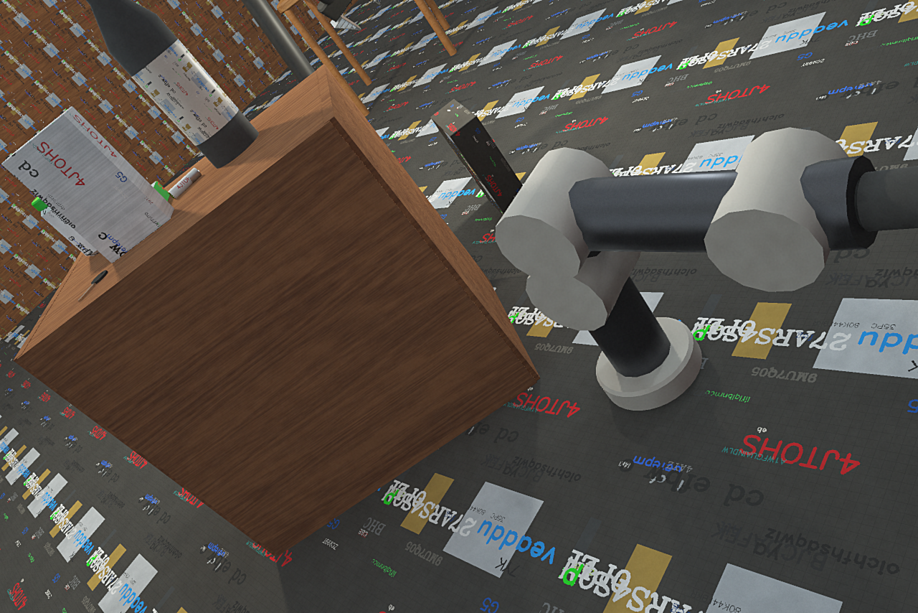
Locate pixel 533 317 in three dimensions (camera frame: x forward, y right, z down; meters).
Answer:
(1.150, 0.119, 0.018)

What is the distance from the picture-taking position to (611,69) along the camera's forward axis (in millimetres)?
1657

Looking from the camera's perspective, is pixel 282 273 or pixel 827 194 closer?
pixel 827 194

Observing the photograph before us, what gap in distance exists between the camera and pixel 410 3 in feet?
12.059

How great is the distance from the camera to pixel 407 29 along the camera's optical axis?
326.7 cm

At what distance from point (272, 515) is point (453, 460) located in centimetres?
28.0

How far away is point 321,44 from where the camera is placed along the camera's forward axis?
441.1 cm

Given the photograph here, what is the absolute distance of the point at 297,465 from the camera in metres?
1.021

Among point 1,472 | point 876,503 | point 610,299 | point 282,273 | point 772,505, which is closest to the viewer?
point 876,503

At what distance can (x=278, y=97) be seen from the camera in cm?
394.1

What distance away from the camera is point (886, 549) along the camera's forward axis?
24.35 inches

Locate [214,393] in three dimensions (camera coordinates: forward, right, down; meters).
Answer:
(0.940, -0.318, 0.113)

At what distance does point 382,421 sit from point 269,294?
9.82 inches

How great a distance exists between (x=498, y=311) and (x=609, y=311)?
33.9cm

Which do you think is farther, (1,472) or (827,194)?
(1,472)

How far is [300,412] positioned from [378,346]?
0.144 m

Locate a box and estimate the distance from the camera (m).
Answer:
[90, 185], 0.886 m

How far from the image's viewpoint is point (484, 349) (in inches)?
38.96
